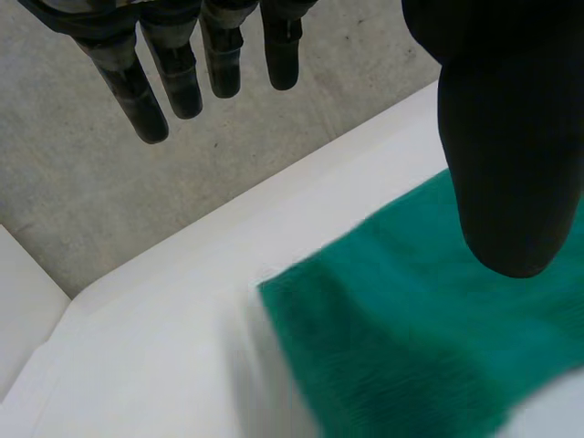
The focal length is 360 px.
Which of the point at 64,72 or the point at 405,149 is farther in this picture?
the point at 64,72

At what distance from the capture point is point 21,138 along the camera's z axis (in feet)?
1.797

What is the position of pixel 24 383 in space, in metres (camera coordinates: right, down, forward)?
(-0.311, 0.187, 0.411)

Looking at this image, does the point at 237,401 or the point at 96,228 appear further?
the point at 96,228

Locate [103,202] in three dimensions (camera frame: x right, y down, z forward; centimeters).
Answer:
(-32.2, -3.4, 60.6)

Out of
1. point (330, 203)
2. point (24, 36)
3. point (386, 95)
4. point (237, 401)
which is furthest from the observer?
point (386, 95)

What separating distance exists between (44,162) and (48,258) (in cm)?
16.2

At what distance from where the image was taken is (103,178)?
59.7 centimetres

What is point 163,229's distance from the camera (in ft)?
2.123

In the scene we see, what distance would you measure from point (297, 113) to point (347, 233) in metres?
0.386

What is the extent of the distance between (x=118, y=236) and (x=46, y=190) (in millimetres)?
132

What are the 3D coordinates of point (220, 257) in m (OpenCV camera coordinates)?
(-0.090, 0.044, 0.444)

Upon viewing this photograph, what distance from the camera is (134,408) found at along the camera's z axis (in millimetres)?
269

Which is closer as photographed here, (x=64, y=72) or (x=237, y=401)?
(x=237, y=401)

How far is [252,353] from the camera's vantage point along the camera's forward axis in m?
0.261

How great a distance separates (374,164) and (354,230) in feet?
0.488

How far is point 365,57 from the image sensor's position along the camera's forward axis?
676 millimetres

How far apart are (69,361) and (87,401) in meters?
0.116

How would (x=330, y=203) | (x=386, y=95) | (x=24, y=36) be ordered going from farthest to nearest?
(x=386, y=95) → (x=24, y=36) → (x=330, y=203)

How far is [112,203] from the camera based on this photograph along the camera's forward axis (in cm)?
61.1

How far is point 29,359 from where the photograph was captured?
0.464m

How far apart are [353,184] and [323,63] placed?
0.330 m

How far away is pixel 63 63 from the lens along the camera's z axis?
538 mm
